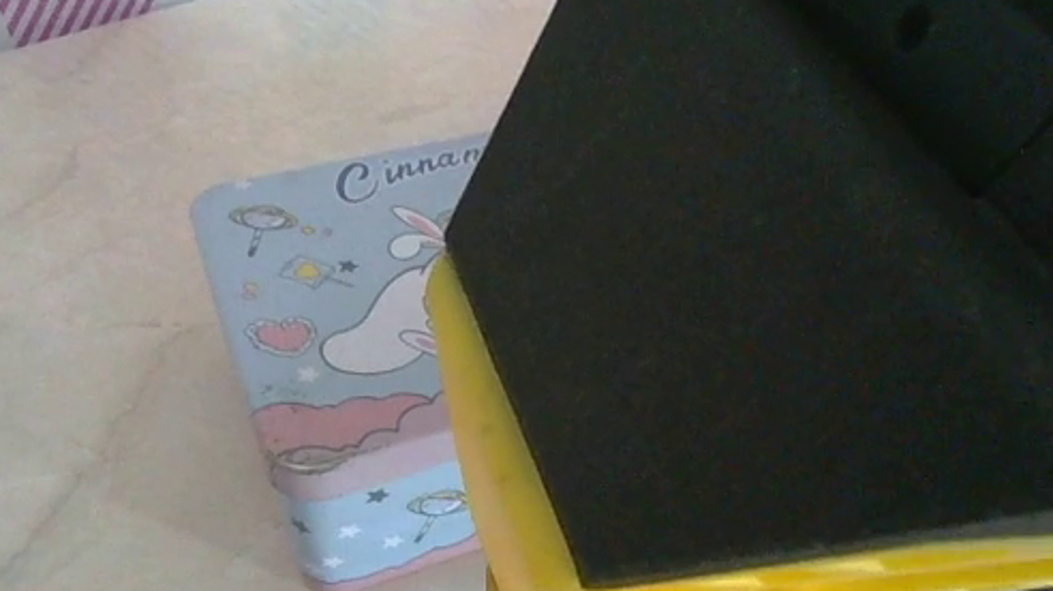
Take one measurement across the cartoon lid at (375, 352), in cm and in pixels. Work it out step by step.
True size ≈ 14.3 cm
Endpoints: (336, 161), (419, 563)
Size in pixels = √((419 - 336)² + (563 - 161)²) = 410 px
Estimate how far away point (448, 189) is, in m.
0.29
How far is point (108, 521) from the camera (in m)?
0.29
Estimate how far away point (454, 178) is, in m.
0.30
